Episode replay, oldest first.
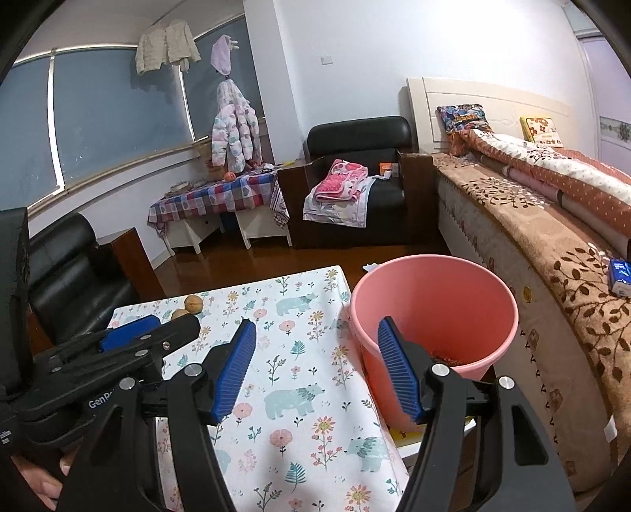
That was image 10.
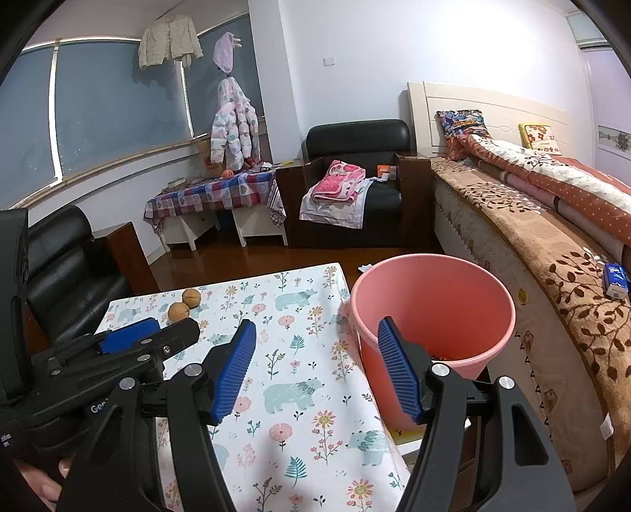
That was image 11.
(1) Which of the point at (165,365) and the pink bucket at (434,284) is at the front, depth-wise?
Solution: The point at (165,365).
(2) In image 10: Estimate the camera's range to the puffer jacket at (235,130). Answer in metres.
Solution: Approx. 1.55 meters.
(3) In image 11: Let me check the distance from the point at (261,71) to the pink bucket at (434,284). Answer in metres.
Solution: Approx. 2.11 meters.
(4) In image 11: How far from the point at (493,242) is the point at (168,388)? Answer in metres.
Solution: Approx. 0.75 meters.
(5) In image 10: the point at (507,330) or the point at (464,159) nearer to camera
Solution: The point at (507,330).
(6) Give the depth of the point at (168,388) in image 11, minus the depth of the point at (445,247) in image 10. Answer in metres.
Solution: -1.19 meters.
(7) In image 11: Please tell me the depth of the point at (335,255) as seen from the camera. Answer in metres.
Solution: Approx. 1.46 meters.
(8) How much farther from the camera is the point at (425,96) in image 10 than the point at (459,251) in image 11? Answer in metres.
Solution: 0.48 meters.
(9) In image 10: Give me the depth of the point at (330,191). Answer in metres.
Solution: Approx. 1.29 meters.
